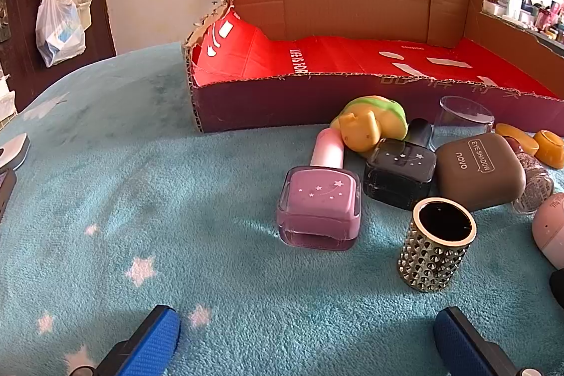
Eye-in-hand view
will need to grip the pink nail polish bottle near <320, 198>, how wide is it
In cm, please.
3.3 cm.
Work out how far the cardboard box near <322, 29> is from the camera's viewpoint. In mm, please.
368 mm.
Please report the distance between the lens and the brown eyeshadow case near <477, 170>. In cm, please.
13.7 cm.
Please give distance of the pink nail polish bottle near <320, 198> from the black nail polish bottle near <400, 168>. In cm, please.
4.6 cm.
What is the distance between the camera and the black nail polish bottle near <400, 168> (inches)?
5.6 in.
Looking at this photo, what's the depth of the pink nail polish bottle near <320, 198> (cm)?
12.8 cm.
